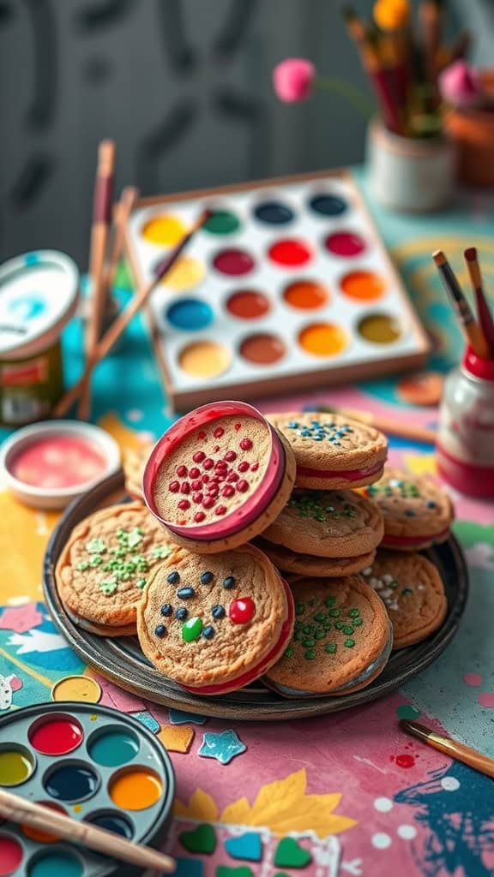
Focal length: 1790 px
Could you figure out which of the cookie with green sprinkle located at [110, 568] and the rectangular palette with wells located at [271, 289] is farther away?
a: the rectangular palette with wells
b: the cookie with green sprinkle
a
Can you estimate how wide the rectangular palette with wells located at [271, 289] actually is?
a: 10.1 cm
b: 16.2 cm
b
which one closer to camera, the sandwich cookie located at [214, 619] or the paintbrush located at [126, 319]?
a: the sandwich cookie
b: the paintbrush
a
Distance, the paintbrush located at [126, 319] to the sandwich cookie located at [214, 619]?
a: 7.3 cm
b: 13.7 cm
c: 26.0 cm
c
To pick up the sandwich cookie located at [214, 619], how wide is it across?
a: 31.1 cm
b: 6.8 cm
c: 14.6 cm
b
Do you know how wide the paintbrush located at [126, 319] is? Answer in centimeters.
0.7 cm
